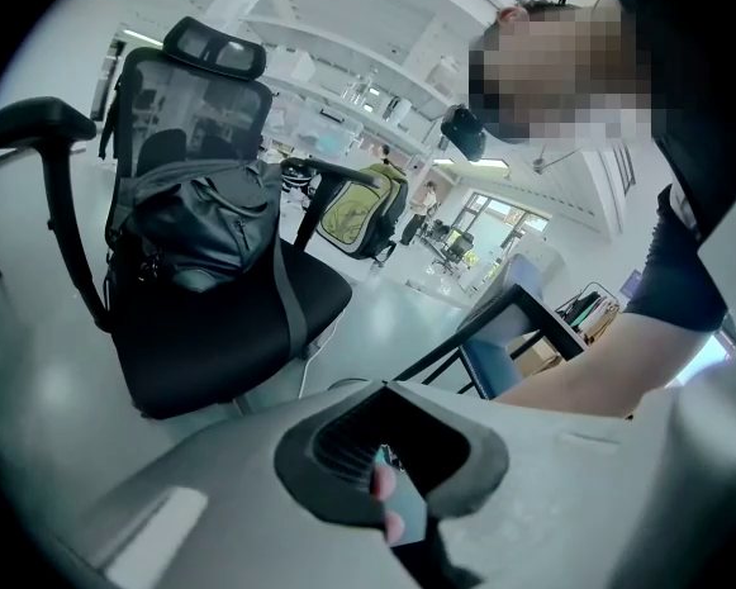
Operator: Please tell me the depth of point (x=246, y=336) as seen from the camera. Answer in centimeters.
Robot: ~28.4 centimeters
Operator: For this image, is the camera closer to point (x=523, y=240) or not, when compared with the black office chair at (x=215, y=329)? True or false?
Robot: False
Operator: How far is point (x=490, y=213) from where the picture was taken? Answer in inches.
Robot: ~172.9 inches
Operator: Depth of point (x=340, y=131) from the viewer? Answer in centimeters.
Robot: ~100.0 centimeters
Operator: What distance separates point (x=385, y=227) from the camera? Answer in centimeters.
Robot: ~73.1 centimeters
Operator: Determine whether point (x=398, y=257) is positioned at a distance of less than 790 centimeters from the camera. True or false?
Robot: True
